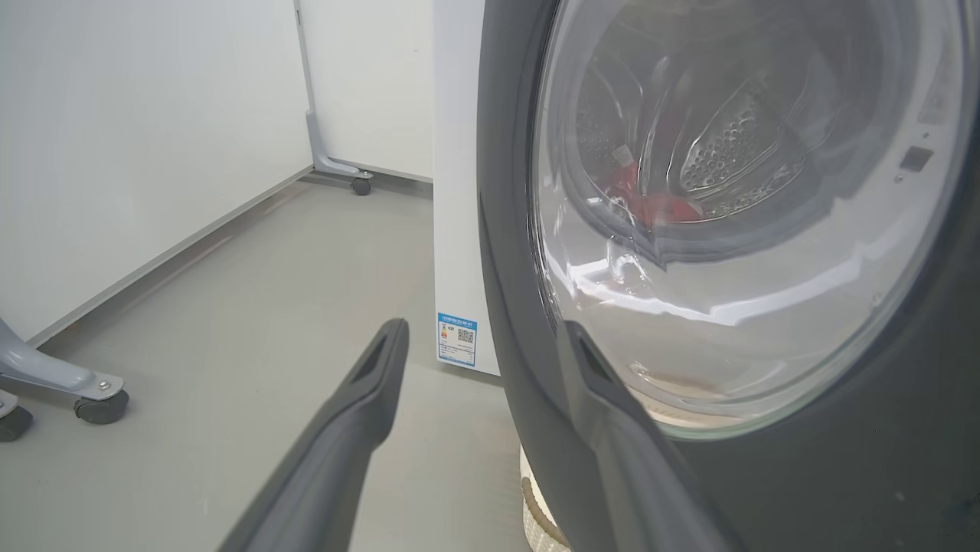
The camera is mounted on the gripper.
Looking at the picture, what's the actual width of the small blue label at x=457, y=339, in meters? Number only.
0.061
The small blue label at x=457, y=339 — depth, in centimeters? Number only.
58.4
